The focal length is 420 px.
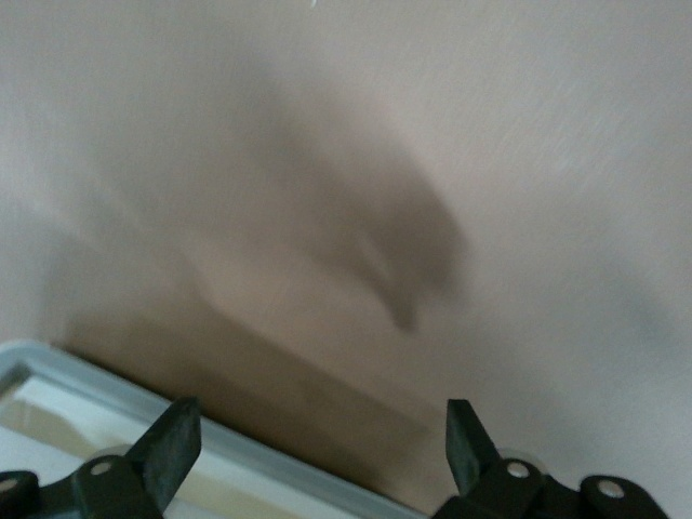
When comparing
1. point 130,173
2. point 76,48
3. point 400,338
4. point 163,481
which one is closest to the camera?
point 163,481

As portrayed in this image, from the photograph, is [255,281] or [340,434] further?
[340,434]

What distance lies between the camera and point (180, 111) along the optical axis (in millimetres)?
155

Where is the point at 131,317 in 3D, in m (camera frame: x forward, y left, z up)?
(0.211, 0.110, -0.027)

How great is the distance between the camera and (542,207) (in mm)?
153

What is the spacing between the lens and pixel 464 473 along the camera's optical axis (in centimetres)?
12.5

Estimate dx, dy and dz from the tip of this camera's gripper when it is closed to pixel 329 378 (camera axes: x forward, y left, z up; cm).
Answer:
(4.8, 0.0, 0.4)

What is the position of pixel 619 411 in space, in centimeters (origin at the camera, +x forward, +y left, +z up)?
(19.5, -12.7, -6.9)

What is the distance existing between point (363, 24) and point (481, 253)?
0.092 m

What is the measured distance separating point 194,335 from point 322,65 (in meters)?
0.143

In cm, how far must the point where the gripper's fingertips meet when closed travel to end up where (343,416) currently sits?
6.4

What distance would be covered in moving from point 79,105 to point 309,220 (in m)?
0.098

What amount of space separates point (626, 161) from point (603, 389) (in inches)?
4.21

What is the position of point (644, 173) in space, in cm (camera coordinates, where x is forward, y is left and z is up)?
(14.2, -10.1, 3.1)

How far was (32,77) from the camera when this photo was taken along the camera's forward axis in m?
0.156

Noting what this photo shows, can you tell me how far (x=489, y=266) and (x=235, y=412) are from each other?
161 millimetres

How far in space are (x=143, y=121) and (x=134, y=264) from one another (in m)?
0.068

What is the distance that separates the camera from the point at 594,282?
16.4 cm

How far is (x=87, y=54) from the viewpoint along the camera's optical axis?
0.149m

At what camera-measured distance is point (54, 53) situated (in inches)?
5.94

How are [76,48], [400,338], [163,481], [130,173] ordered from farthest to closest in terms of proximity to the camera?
[400,338], [130,173], [76,48], [163,481]

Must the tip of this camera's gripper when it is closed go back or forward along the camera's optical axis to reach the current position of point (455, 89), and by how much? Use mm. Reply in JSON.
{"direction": "back", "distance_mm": 27}

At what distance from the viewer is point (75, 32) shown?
0.479 feet

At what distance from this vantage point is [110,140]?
0.164 m

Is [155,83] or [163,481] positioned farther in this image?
[155,83]

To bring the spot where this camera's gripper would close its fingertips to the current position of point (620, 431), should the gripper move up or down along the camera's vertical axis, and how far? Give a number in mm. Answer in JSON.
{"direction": "down", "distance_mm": 19}
